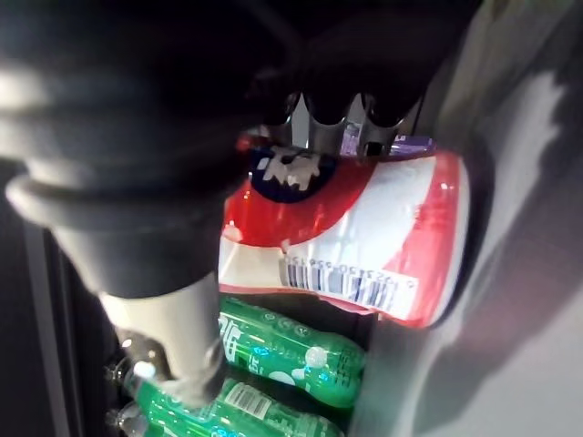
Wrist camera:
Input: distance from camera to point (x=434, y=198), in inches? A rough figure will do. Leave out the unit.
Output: 3
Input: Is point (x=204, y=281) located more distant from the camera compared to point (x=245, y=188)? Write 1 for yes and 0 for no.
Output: 0
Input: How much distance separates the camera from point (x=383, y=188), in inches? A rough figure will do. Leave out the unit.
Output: 3
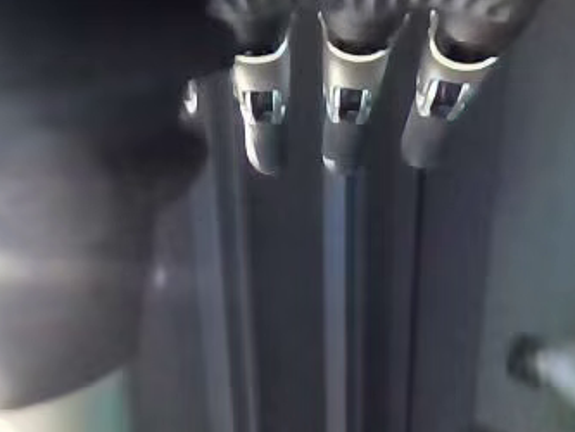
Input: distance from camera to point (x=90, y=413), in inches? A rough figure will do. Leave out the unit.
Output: 3
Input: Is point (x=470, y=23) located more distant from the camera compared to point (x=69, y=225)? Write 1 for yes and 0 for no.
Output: 1
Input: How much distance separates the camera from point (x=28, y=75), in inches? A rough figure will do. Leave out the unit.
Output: 2
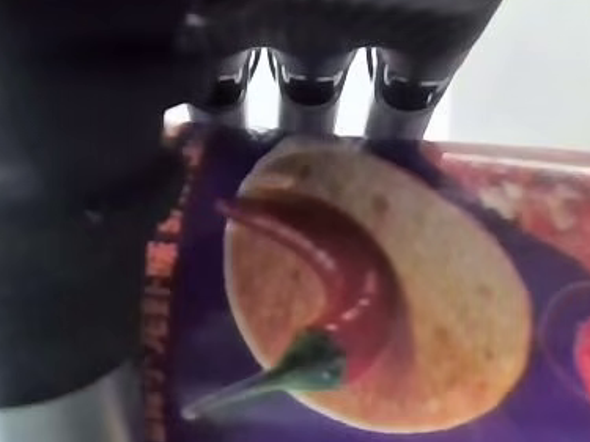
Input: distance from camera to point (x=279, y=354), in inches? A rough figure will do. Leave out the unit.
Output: 3
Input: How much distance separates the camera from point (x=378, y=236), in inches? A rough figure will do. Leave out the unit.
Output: 4
